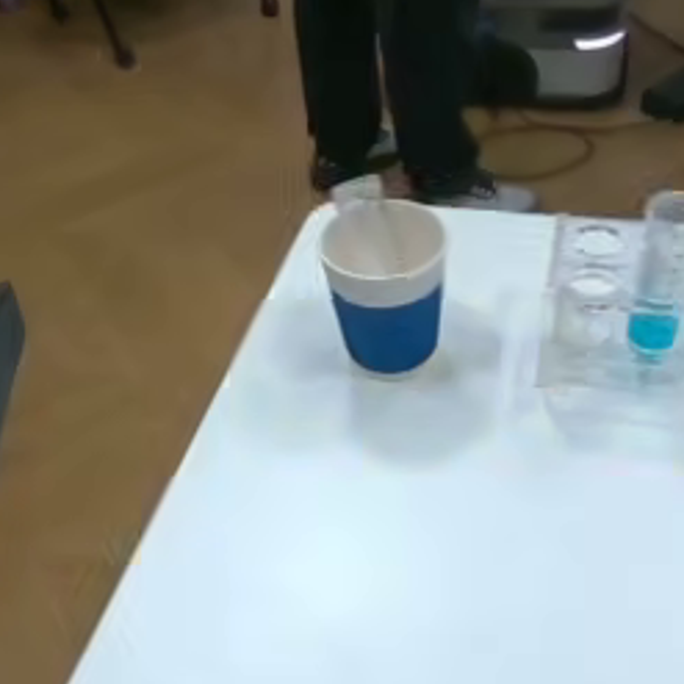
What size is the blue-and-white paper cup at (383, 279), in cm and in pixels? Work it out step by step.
Physical size ≈ 10.5 cm
Edge pixels: (383, 200), (383, 372)
Size in the image = 372 - 200 = 172 px
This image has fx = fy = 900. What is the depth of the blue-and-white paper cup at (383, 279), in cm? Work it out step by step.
Distance = focal length × physical size / size in the image = 900 × 10.5 / 172 = 54.9 cm
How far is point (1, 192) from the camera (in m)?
2.157
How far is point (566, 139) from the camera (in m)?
2.020
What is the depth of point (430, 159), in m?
1.711
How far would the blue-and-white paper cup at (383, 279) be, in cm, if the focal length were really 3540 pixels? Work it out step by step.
Distance = focal length × physical size / size in the image = 3540 × 10.5 / 172 = 216.1 cm
